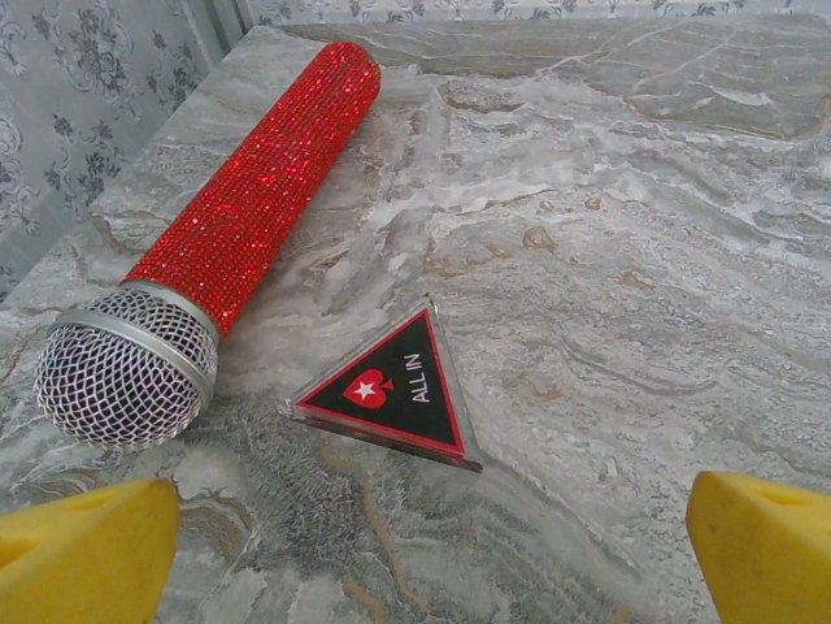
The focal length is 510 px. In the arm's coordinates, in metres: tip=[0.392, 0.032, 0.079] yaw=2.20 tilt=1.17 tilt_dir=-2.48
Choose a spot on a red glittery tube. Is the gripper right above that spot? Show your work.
Red glittery tube: at (221, 246)
Going straight down, the gripper lands at: (446, 588)
Offset right in the image ≈ -0.078 m
Offset up in the image ≈ 0.104 m
Image right, in the arm's axes = (cos(yaw), sin(yaw)) = (cos(2.20), sin(2.20)) = (-0.589, 0.808)
Image up, in the arm's axes = (-sin(yaw), cos(yaw)) = (-0.808, -0.589)
Move = offset right × image right + offset up × image up = -0.078 × (-0.589, 0.808) + 0.104 × (-0.808, -0.589) = (-0.038, -0.124) m
Target = tip + move = (0.392, 0.032) + (-0.038, -0.124) = (0.354, -0.092) m
Distance to move = √((-0.038)² + (-0.124)²) = 0.130 m
Lined up (within 0.02 m)? 0.130 ≥ 0.02, so no
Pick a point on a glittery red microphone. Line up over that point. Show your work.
Glittery red microphone: at (125, 376)
Going straight down, the gripper lands at: (446, 588)
Offset right in the image ≈ -0.087 m
Offset up in the image ≈ 0.045 m
Image right, in the arm's axes = (cos(yaw), sin(yaw)) = (cos(2.20), sin(2.20)) = (-0.589, 0.808)
Image up, in the arm's axes = (-sin(yaw), cos(yaw)) = (-0.808, -0.589)
Move = offset right × image right + offset up × image up = -0.087 × (-0.589, 0.808) + 0.045 × (-0.808, -0.589) = (0.015, -0.097) m
Target = tip + move = (0.392, 0.032) + (0.015, -0.097) = (0.407, -0.065) m
Distance to move = √(0.015² + (-0.097)²) = 0.098 m
Already lined up (within 0.02 m)? 0.098 ≥ 0.02, so no
